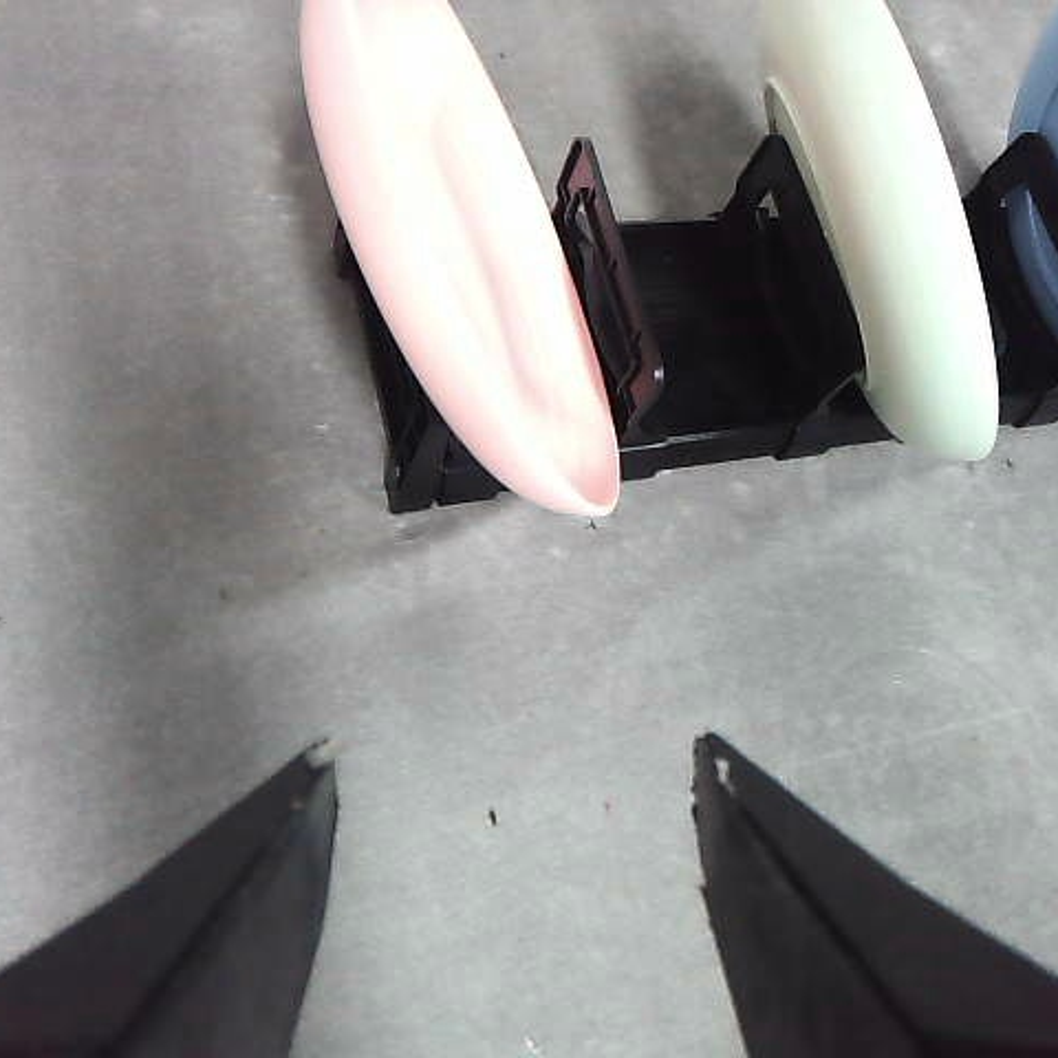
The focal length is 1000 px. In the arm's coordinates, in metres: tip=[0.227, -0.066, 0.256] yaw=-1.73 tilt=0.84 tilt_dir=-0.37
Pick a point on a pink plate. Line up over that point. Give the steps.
Pink plate: at (408, 166)
Where the gripper would land: (355, 933)
Error right in the picture ≈ -0.014 m, ignoring height (the point only appears right of the landing spot because of the viewpoint)
Error up in the picture ≈ 0.161 m
Picture right, in the arm's axes = (cos(yaw), sin(yaw)) = (cos(-1.73), sin(-1.73)) = (-0.159, -0.987)
Picture up, in the arm's axes = (-sin(yaw), cos(yaw)) = (0.987, -0.159)
Move = error right × picture right + error up × picture up = -0.014 × (-0.159, -0.987) + 0.161 × (0.987, -0.159) = (0.161, -0.012) m
Goal = tip + move = (0.227, -0.066) + (0.161, -0.012) = (0.388, -0.078) m
Length of the move = √(0.161² + (-0.012)²) = 0.161 m
Lined up already (within 0.02 m)? 0.161 ≥ 0.02, so no
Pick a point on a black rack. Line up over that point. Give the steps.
Black rack: at (724, 320)
Where the gripper would land: (355, 933)
Error right in the picture ≈ 0.142 m
Error up in the picture ≈ 0.252 m
Picture right, in the arm's axes = (cos(yaw), sin(yaw)) = (cos(-1.73), sin(-1.73)) = (-0.159, -0.987)
Picture up, in the arm's axes = (-sin(yaw), cos(yaw)) = (0.987, -0.159)
Move = error right × picture right + error up × picture up = 0.142 × (-0.159, -0.987) + 0.252 × (0.987, -0.159) = (0.226, -0.180) m
Goal = tip + move = (0.227, -0.066) + (0.226, -0.180) = (0.453, -0.246) m
Length of the move = √(0.226² + (-0.180)²) = 0.289 m
Lined up already (within 0.02 m)? 0.289 ≥ 0.02, so no
